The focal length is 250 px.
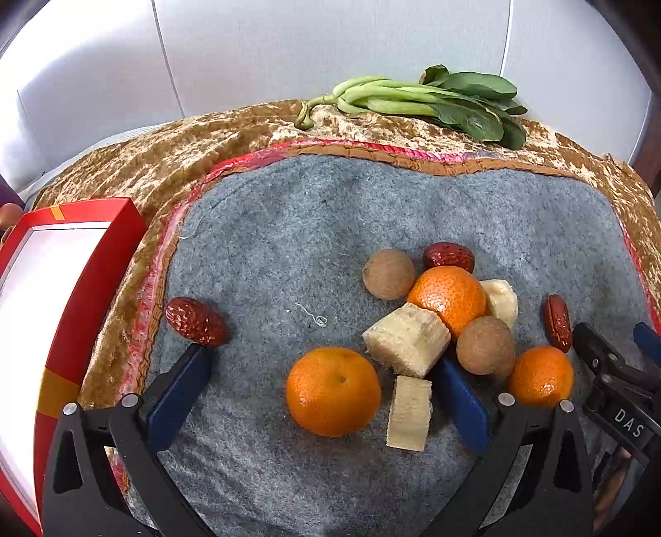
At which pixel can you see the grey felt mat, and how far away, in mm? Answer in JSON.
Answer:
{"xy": [288, 247], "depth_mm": 124}

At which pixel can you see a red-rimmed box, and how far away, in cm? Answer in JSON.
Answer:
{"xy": [102, 255], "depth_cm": 10.6}

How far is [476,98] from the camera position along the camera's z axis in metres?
0.15

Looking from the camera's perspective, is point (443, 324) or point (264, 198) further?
point (264, 198)

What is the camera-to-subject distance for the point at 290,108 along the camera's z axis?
230 millimetres

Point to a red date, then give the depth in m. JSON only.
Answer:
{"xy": [449, 255], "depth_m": 0.107}

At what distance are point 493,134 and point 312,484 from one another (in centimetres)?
27.1

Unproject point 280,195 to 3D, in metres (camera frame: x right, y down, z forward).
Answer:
(-0.021, -0.041, 0.135)

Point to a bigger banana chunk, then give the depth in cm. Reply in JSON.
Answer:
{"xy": [407, 340], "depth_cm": 8.2}

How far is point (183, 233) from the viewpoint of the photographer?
12.5 centimetres

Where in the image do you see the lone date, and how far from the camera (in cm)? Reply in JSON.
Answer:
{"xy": [196, 320], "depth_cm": 9.6}

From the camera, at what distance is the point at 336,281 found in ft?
0.38

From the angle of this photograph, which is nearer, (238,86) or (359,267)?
(359,267)

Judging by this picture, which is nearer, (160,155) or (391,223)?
(391,223)

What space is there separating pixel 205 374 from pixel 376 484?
8.4cm

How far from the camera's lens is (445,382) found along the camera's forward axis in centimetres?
8.3

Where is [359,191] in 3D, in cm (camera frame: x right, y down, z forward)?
(2.3, -4.5, 13.9)

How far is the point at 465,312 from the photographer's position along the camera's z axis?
0.09 metres

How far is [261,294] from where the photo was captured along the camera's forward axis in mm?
116

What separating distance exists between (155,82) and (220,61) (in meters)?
0.10

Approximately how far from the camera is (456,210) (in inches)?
5.13
